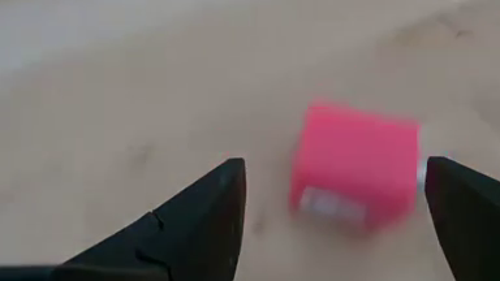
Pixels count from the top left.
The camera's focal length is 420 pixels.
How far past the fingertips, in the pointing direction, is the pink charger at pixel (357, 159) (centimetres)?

I'd say 2.7 cm.

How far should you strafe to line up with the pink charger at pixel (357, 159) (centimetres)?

It comes to 1.0 cm to the right.

